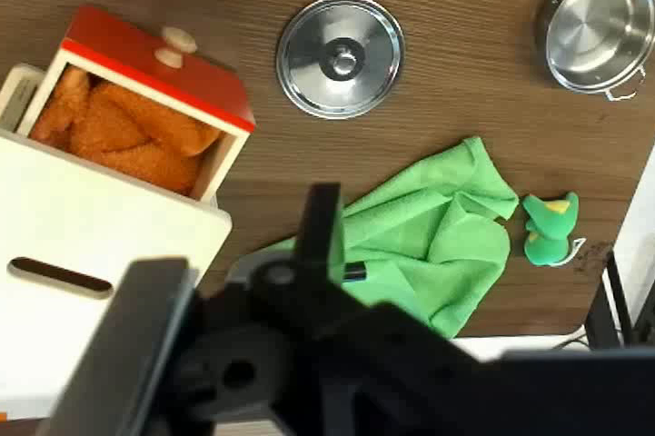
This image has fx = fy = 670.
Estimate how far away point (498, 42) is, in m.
0.536
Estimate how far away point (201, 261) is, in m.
0.433
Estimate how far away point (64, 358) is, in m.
0.443
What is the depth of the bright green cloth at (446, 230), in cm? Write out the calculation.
True size: about 14.3 cm
Edge pixels: (363, 196), (508, 256)
Size in pixels = sqrt((508 - 363)^2 + (256 - 196)^2) = 157 px
Distance = focal length * true size / size in pixels = 670 * 14.3 / 157 = 61.0 cm
